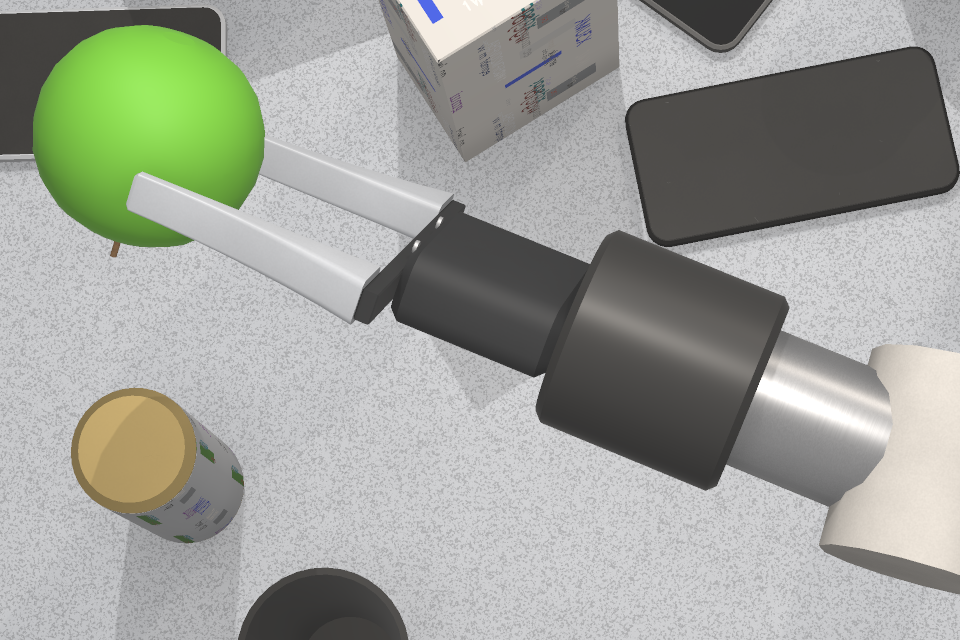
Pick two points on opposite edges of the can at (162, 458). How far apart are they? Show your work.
True size ~ 5.0 cm
Edges: (124, 517), (191, 416)
Size in pixels = sqrt((191 - 124)**2 + (517 - 416)**2) = 121 px
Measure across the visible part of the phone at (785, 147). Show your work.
True size ~ 14.9 cm
Edges: (636, 177), (947, 115)
Size in pixels = sqrt((947 - 636)**2 + (177 - 115)**2) = 317 px
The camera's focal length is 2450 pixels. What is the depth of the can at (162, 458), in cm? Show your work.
Depth = focal length * true size / size in pixels = 2450 * 5.0 / 121 = 101.2 cm
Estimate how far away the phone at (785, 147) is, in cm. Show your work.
Depth = focal length * true size / size in pixels = 2450 * 14.9 / 317 = 115.2 cm
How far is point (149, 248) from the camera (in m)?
1.173
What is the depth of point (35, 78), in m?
1.184
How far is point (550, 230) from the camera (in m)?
1.162
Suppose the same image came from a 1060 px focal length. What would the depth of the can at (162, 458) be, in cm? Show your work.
Depth = focal length * true size / size in pixels = 1060 * 5.0 / 121 = 43.8 cm
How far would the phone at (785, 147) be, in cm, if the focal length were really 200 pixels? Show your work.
Depth = focal length * true size / size in pixels = 200 * 14.9 / 317 = 9.4 cm
